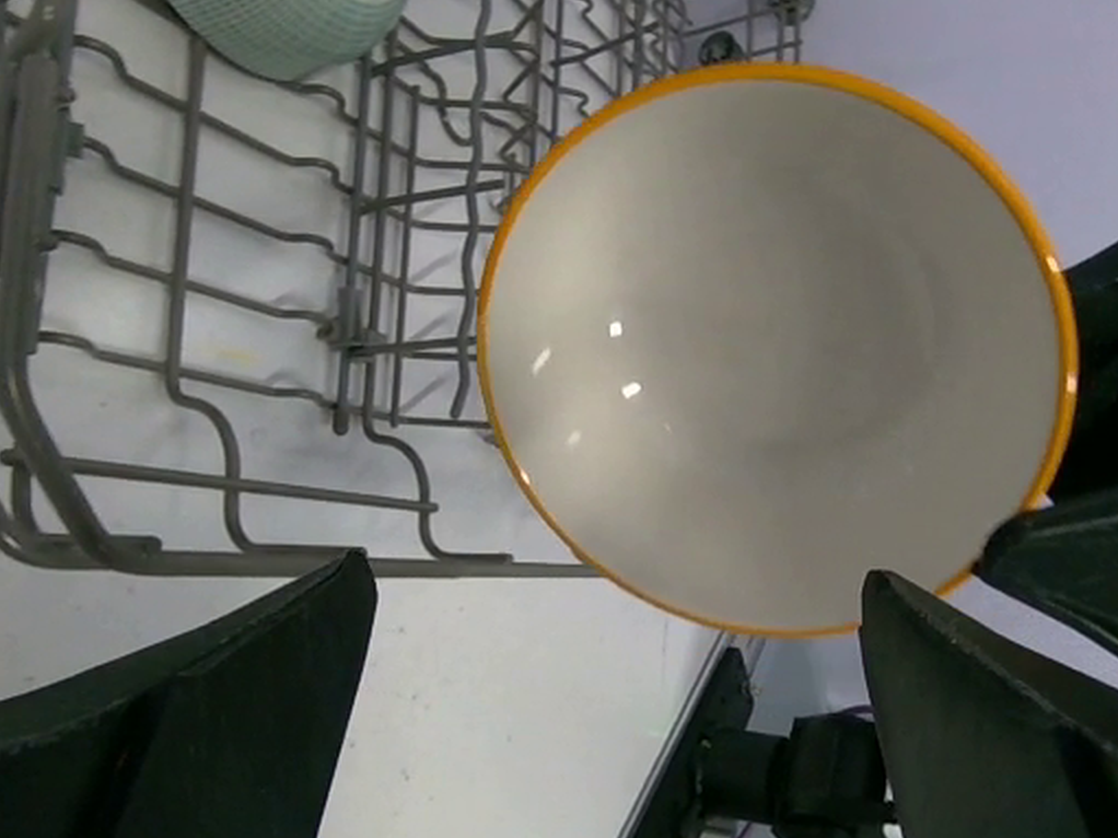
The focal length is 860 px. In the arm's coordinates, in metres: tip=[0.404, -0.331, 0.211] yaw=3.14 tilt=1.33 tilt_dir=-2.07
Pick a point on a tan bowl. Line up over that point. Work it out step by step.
Tan bowl: pixel (779, 351)
Where the gripper would land: (21, 584)
Offset right in the image ≈ 0.035 m
Offset up in the image ≈ 0.049 m
Image right, in the arm's axes = (cos(yaw), sin(yaw)) = (cos(3.14), sin(3.14)) = (-1.000, 0.002)
Image up, in the arm's axes = (-sin(yaw), cos(yaw)) = (-0.002, -1.000)
Move = offset right × image right + offset up × image up = 0.035 × (-1.000, 0.002) + 0.049 × (-0.002, -1.000) = (-0.035, -0.049) m
Target = tip + move = (0.404, -0.331) + (-0.035, -0.049) = (0.369, -0.380) m
Length of the move = √((-0.035)² + (-0.049)²) = 0.060 m
Already lined up (within 0.02 m)? 0.060 ≥ 0.02, so no
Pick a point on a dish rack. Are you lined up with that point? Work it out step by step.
Dish rack: pixel (222, 268)
Where the gripper would land: (21, 584)
Offset right in the image ≈ 0.049 m
Offset up in the image ≈ 0.110 m
Image right, in the arm's axes = (cos(yaw), sin(yaw)) = (cos(3.14), sin(3.14)) = (-1.000, 0.002)
Image up, in the arm's axes = (-sin(yaw), cos(yaw)) = (-0.002, -1.000)
Move = offset right × image right + offset up × image up = 0.049 × (-1.000, 0.002) + 0.110 × (-0.002, -1.000) = (-0.049, -0.110) m
Target = tip + move = (0.404, -0.331) + (-0.049, -0.110) = (0.355, -0.441) m
Length of the move = √((-0.049)² + (-0.110)²) = 0.120 m
Lined up (within 0.02 m)? 0.120 ≥ 0.02, so no
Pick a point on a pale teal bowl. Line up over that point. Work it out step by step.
Pale teal bowl: pixel (265, 7)
Where the gripper would land: (21, 584)
Offset right in the image ≈ 0.032 m
Offset up in the image ≈ 0.186 m
Image right, in the arm's axes = (cos(yaw), sin(yaw)) = (cos(3.14), sin(3.14)) = (-1.000, 0.002)
Image up, in the arm's axes = (-sin(yaw), cos(yaw)) = (-0.002, -1.000)
Move = offset right × image right + offset up × image up = 0.032 × (-1.000, 0.002) + 0.186 × (-0.002, -1.000) = (-0.032, -0.186) m
Target = tip + move = (0.404, -0.331) + (-0.032, -0.186) = (0.372, -0.517) m
Length of the move = √((-0.032)² + (-0.186)²) = 0.189 m
Already lined up (within 0.02 m)? 0.189 ≥ 0.02, so no
